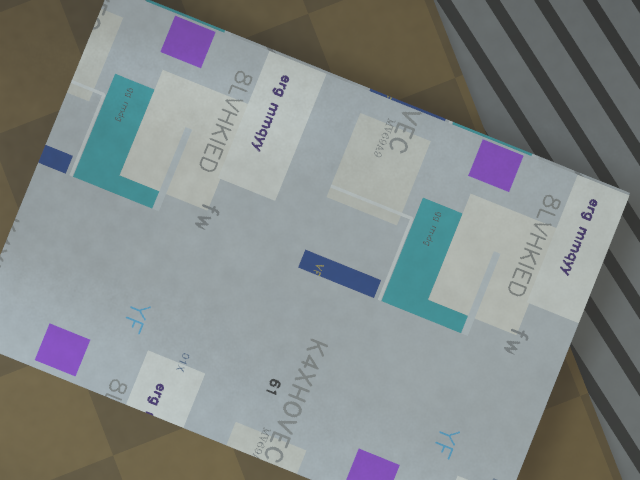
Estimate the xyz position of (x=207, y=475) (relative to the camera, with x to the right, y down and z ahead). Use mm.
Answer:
(-39, 82, 469)

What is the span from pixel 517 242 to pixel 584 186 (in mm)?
29

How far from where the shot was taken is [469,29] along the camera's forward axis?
1.559 ft

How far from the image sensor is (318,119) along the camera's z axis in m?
0.446

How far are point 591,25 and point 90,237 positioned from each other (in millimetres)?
189

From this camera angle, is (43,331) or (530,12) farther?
(530,12)

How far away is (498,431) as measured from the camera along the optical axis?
443 millimetres

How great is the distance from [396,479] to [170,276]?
0.100 m

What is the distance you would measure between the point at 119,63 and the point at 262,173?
0.060 meters

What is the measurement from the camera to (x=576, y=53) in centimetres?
47.5

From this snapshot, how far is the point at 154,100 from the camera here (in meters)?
0.446

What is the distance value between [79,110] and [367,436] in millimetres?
143

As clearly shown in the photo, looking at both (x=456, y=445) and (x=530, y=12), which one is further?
(x=530, y=12)

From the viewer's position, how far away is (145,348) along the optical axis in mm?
444

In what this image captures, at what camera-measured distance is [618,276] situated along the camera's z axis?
473 mm

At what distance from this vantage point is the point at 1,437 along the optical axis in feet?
1.540

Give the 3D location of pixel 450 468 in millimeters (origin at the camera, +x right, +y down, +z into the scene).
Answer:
(43, 75, 443)

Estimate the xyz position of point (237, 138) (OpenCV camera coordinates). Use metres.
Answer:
(-0.027, -0.033, 0.446)

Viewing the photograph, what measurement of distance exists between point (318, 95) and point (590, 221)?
9.9cm

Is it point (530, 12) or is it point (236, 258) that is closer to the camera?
point (236, 258)

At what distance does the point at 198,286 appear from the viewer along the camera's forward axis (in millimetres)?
445
